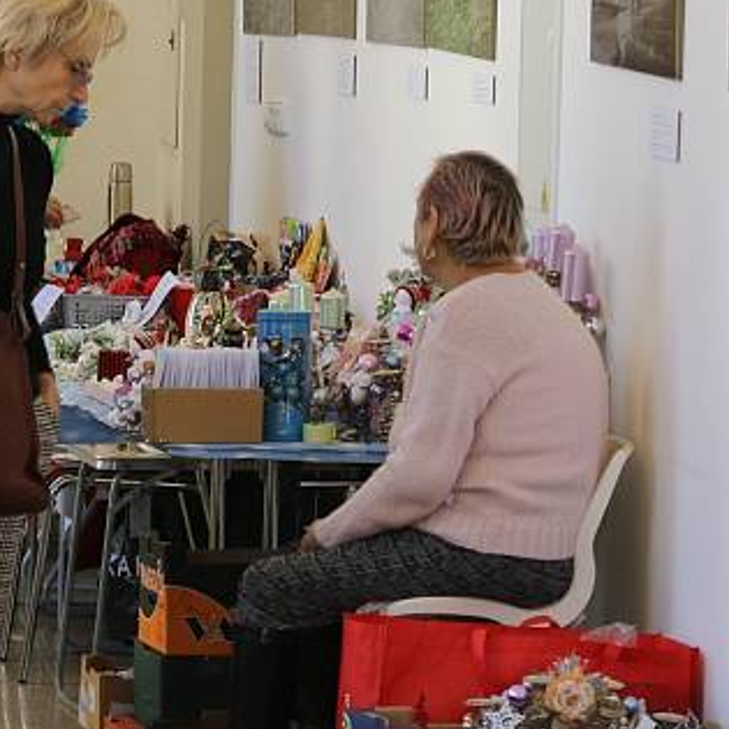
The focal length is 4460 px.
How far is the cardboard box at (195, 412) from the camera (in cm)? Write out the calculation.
Edge pixels: (141, 415), (263, 415)
Actual size: about 25.4 cm
Size in pixels = 263 - 141 = 122 px
Distance from the camera = focal length * actual size / size in pixels = 4460 * 25.4 / 122 = 928.6 cm
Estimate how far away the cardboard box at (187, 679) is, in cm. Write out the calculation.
Edge pixels: (132, 683), (230, 683)
Actual size: about 19.4 cm
Size in pixels = 230 - 132 = 98 px
Distance from the camera = focal length * actual size / size in pixels = 4460 * 19.4 / 98 = 882.9 cm
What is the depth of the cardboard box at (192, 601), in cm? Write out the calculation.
Edge pixels: (137, 565), (247, 565)
Actual size: about 21.9 cm
Size in pixels = 247 - 137 = 110 px
Distance from the camera = focal length * actual size / size in pixels = 4460 * 21.9 / 110 = 887.9 cm
